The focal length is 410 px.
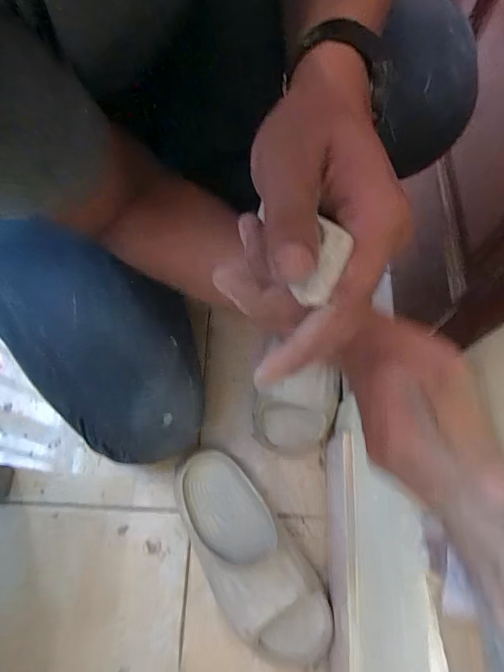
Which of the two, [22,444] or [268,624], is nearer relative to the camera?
[268,624]

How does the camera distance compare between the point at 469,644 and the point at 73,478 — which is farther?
the point at 73,478

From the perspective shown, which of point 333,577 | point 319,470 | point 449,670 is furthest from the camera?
point 319,470

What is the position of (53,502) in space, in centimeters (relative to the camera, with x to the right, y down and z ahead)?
(-28.5, 23.9, 57.4)

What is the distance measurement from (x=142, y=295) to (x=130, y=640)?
44.5 cm

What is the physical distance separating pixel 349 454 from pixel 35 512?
0.44 m

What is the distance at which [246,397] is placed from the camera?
635 millimetres

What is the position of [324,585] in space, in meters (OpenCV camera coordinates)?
(0.096, 0.329, 0.532)

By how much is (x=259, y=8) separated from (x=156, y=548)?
2.148 ft

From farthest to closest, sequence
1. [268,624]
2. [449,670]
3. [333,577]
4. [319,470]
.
1. [319,470]
2. [333,577]
3. [268,624]
4. [449,670]

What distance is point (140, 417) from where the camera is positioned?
0.47 meters

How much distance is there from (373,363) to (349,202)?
10.0cm

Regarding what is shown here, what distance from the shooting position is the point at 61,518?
1.860 ft

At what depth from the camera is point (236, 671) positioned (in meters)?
0.51

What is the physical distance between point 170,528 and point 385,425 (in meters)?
0.45

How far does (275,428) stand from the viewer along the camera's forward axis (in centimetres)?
60.0

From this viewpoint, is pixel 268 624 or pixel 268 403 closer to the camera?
pixel 268 624

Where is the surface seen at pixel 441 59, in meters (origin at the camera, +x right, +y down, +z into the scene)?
(0.149, -0.217, 0.335)

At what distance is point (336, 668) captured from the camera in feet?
1.65

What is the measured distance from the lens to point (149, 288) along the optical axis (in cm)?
46.1

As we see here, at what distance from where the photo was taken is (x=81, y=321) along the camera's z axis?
428mm

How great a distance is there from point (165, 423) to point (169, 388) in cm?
4.6

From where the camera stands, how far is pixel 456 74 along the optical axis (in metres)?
0.34
